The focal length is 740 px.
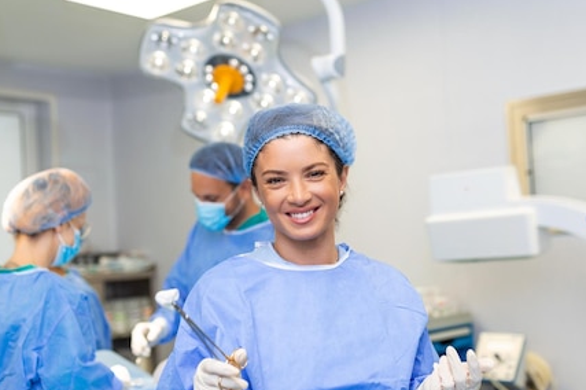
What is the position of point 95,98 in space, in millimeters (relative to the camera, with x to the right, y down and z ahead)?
(-1166, -570, 4388)

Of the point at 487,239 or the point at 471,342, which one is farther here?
the point at 471,342

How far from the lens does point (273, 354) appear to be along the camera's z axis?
1.24m

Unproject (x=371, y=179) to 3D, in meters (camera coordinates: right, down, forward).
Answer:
(0.40, -0.08, 3.80)

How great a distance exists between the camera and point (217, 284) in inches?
51.3

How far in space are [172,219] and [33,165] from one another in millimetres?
1680

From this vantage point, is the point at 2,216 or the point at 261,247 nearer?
the point at 261,247

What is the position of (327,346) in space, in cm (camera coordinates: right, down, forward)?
(6, 26, 126)

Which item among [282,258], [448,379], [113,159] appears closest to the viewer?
[448,379]

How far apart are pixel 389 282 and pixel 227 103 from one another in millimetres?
1306

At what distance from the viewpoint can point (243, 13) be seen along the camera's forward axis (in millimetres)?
2511

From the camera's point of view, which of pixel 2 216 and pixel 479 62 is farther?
pixel 479 62

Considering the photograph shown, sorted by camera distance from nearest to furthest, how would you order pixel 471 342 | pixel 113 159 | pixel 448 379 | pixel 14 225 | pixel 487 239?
pixel 448 379, pixel 14 225, pixel 487 239, pixel 471 342, pixel 113 159

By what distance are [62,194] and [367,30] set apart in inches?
85.4

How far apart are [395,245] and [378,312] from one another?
7.83 ft

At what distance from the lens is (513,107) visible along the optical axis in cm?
328

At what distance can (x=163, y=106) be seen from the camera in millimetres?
4562

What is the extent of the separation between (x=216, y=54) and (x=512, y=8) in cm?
151

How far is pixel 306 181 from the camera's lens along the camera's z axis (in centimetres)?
132

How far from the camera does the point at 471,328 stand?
11.1 ft

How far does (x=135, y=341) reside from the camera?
1983 mm

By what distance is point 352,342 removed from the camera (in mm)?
1281

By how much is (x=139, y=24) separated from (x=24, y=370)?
1.98 meters
